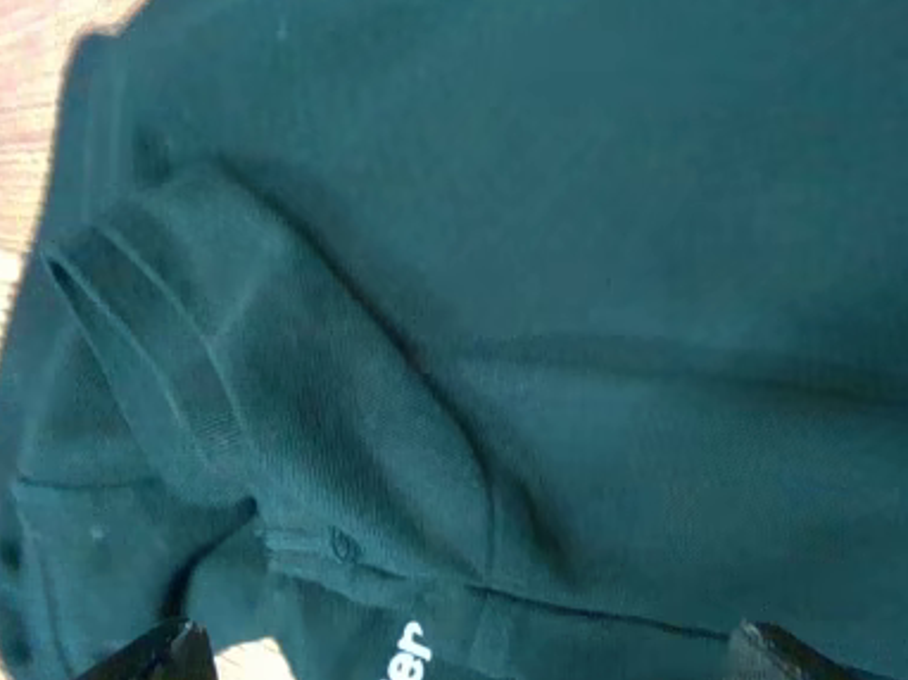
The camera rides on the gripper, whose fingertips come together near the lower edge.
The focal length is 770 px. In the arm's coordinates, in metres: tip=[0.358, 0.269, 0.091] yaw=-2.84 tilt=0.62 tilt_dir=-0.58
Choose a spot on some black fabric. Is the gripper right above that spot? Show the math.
Black fabric: at (628, 298)
Where the gripper would land: (633, 544)
Offset right in the image ≈ -0.002 m
Offset up in the image ≈ 0.058 m
Image right, in the arm's axes = (cos(yaw), sin(yaw)) = (cos(-2.84), sin(-2.84)) = (-0.955, -0.297)
Image up, in the arm's axes = (-sin(yaw), cos(yaw)) = (0.297, -0.955)
Move = offset right × image right + offset up × image up = -0.002 × (-0.955, -0.297) + 0.058 × (0.297, -0.955) = (0.019, -0.055) m
New position = tip + move = (0.358, 0.269) + (0.019, -0.055) = (0.377, 0.214) m
Length of the move = √(0.019² + (-0.055)²) = 0.058 m
Lined up (within 0.02 m)? 0.058 ≥ 0.02, so no
